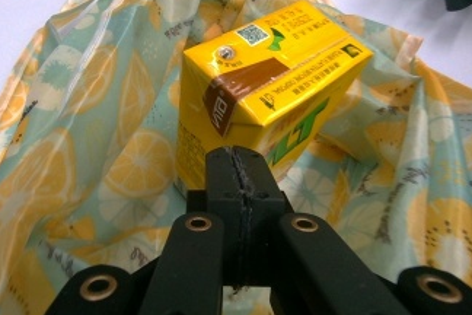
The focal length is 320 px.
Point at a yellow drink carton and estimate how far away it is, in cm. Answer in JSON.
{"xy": [267, 88], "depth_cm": 12.3}
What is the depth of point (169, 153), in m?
0.208
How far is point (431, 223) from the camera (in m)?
0.126
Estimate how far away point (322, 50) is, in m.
0.138
